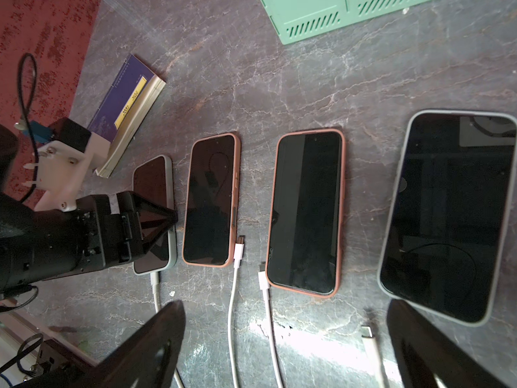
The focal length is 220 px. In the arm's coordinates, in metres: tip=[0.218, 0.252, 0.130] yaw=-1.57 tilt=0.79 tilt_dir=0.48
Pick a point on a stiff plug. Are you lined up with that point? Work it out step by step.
Stiff plug: pixel (153, 276)
Going straight down, the gripper lands at: (337, 279)
Gap right in the image ≈ -0.239 m
Gap up in the image ≈ -0.014 m
Image right, in the arm's axes = (cos(yaw), sin(yaw)) = (cos(-1.57), sin(-1.57)) = (0.001, -1.000)
Image up, in the arm's axes = (-sin(yaw), cos(yaw)) = (1.000, 0.001)
Move = gap right * image right + gap up * image up = -0.239 * (0.001, -1.000) + (-0.014) * (1.000, 0.001) = (-0.014, 0.239) m
Goal = tip + move = (0.218, 0.252) + (-0.014, 0.239) = (0.204, 0.491) m
Distance to move = sqrt((-0.014)^2 + 0.239^2) = 0.239 m
Lined up (within 0.02 m)? 0.239 >= 0.02, so no
